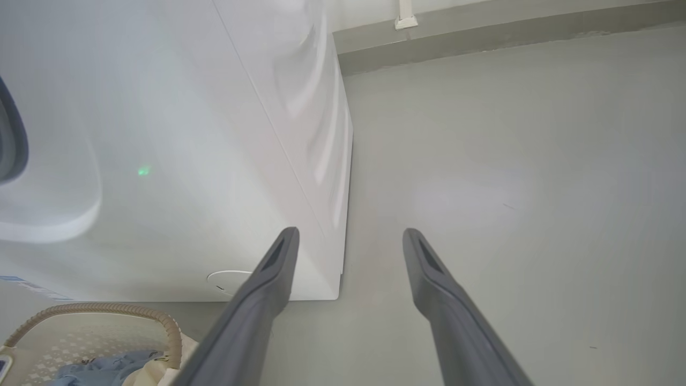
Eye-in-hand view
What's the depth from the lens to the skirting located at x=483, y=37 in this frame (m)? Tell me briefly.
The depth is 0.770 m.
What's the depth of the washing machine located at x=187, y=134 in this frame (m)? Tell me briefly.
The depth is 0.164 m.
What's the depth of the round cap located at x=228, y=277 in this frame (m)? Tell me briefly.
The depth is 0.332 m.
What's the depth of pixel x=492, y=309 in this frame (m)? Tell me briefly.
The depth is 0.347 m.
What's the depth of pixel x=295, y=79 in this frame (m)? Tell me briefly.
The depth is 0.272 m.
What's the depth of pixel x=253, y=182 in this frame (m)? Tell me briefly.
The depth is 0.195 m.
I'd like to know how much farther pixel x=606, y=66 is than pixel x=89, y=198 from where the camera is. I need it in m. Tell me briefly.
Close to 0.371 m.
